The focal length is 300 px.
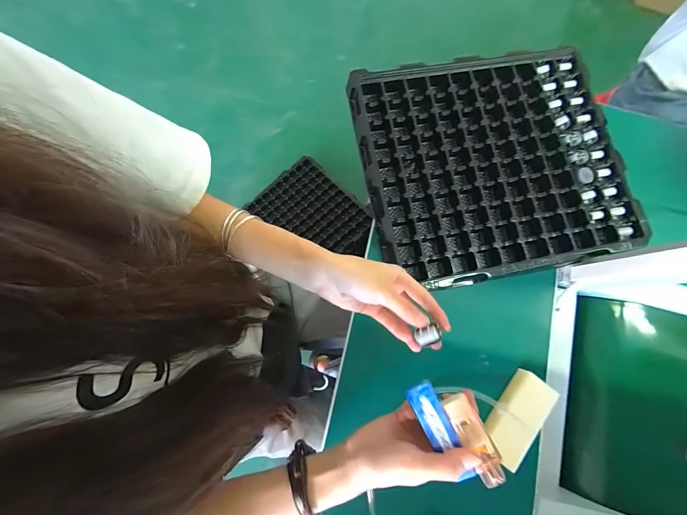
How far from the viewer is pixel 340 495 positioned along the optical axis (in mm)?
277

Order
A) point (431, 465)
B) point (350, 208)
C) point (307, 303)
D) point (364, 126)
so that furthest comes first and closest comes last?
1. point (350, 208)
2. point (307, 303)
3. point (364, 126)
4. point (431, 465)

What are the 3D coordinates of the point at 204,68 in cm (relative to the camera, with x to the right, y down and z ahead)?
(-63.7, -86.6, 135.4)

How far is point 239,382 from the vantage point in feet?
1.381

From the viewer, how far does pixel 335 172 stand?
1229mm

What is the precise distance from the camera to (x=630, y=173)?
52.5 cm

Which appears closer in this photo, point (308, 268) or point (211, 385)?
point (308, 268)

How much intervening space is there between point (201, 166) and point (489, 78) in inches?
18.85

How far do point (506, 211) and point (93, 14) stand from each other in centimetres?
196.3

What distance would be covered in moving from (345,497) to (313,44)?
5.260 ft

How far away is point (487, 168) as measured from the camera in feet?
1.523

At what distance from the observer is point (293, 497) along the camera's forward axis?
0.294 m

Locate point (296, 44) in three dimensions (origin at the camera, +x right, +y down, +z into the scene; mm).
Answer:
(-212, -966, 1341)

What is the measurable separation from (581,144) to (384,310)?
0.437 meters

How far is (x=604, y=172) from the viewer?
466mm

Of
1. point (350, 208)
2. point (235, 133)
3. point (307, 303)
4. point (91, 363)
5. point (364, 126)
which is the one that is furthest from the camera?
point (235, 133)

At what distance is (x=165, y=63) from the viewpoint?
53.53 inches

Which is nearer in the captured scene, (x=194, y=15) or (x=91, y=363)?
(x=91, y=363)

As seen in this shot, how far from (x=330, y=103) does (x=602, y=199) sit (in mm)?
1117

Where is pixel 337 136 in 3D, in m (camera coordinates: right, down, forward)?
(-0.026, -0.508, 1.243)

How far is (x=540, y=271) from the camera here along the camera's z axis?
0.460m

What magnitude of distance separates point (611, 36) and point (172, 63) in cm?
182.2

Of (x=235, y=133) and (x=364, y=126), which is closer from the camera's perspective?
(x=364, y=126)
